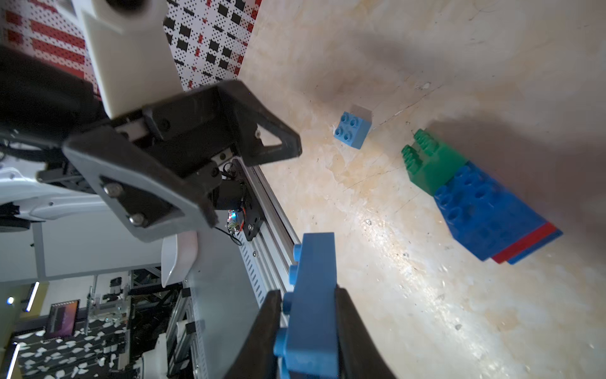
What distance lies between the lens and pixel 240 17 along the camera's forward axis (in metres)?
0.564

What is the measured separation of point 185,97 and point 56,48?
58.6 centimetres

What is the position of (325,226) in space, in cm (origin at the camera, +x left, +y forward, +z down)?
(-2.9, 29.1, 5.1)

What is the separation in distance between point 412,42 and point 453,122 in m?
0.096

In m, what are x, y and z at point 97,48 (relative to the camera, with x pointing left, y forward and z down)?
(0.111, 0.114, -0.069)

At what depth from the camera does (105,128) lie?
0.109 meters

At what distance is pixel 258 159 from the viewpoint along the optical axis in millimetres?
183

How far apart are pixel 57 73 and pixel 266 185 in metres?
0.298

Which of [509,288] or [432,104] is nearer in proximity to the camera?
[509,288]

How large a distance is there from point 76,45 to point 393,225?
71.5 centimetres

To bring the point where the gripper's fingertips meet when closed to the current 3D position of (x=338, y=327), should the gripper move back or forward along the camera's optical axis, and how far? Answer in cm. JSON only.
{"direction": "back", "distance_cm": 2.1}

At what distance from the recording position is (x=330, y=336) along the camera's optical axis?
0.072 m

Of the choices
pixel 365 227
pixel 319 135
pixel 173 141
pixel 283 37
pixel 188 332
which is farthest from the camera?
pixel 188 332

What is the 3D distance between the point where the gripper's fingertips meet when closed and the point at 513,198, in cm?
11.0

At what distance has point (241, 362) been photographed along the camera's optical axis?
6.0 cm

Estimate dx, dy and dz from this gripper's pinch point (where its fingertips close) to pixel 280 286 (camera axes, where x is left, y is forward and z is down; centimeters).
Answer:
(4.1, 25.4, 10.2)

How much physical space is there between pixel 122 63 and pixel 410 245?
0.840 feet

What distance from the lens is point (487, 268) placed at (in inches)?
6.48

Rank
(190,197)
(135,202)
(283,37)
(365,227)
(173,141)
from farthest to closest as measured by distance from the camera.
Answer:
(283,37)
(365,227)
(173,141)
(135,202)
(190,197)

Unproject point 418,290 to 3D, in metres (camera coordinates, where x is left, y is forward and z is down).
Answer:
(-0.107, 0.198, 0.090)

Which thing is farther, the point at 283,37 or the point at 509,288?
the point at 283,37

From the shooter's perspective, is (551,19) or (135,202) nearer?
(135,202)

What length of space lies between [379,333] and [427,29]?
0.295 metres

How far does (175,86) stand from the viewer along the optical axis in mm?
152

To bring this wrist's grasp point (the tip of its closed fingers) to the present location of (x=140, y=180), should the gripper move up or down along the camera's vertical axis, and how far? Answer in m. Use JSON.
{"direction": "up", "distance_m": 0.053}

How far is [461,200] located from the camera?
0.398ft

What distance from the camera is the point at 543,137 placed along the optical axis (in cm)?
14.9
